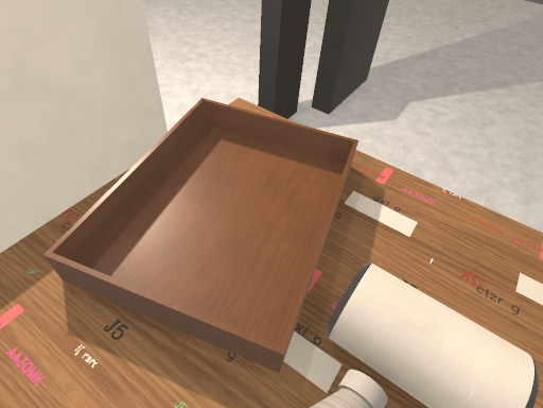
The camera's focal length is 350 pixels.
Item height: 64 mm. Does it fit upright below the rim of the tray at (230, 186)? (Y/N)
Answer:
N.
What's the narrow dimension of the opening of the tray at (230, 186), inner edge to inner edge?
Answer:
192 mm.
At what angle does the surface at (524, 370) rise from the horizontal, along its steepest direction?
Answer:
8°.
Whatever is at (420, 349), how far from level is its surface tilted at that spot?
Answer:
35°.
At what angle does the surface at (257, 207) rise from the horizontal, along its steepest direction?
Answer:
0°.
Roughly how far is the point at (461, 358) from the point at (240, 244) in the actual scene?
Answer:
197 mm.
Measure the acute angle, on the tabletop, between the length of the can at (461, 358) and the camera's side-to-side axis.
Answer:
36°.
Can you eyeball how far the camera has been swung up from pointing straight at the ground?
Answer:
42°.
